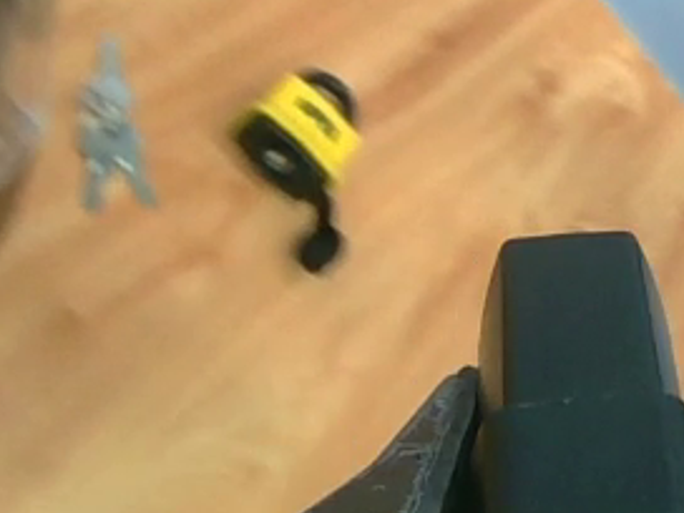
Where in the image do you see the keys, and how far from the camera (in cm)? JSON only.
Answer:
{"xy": [109, 142], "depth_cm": 47.7}

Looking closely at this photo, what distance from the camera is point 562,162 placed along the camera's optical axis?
61.2cm

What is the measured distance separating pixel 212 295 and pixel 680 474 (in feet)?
1.280

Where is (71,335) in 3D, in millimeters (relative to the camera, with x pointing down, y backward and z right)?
(30, -439, -96)

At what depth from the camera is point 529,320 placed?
0.369 ft

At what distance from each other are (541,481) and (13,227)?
1.238 feet

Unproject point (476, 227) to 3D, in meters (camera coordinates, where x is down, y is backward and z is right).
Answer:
(-0.015, -0.559, 0.070)

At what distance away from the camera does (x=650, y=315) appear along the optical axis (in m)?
0.111

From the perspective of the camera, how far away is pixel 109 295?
0.453 metres

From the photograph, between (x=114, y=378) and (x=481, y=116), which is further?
(x=481, y=116)

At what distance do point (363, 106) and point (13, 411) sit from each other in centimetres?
22.4

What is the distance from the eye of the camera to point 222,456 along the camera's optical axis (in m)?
0.447

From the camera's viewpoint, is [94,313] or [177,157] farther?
[177,157]

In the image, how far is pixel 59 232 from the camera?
0.453 metres

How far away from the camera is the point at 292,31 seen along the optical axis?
1.810 feet

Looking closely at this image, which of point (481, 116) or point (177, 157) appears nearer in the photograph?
point (177, 157)

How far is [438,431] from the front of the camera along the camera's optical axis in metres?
0.119

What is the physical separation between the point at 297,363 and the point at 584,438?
386 millimetres
